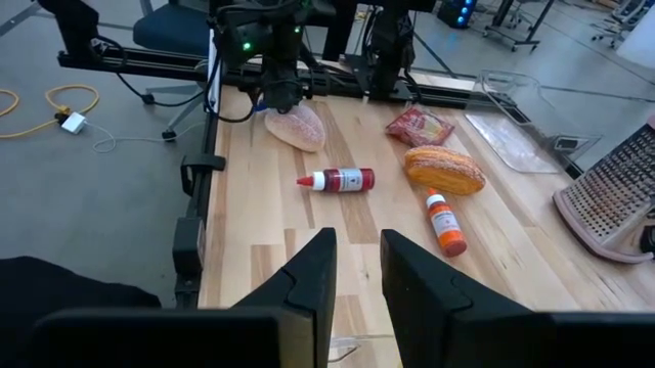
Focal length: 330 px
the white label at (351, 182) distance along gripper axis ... 37.6 cm
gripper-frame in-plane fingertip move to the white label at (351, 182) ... 2.4 cm right, then 11.6 cm down
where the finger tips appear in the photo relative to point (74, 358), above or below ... above
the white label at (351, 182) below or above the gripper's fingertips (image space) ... above
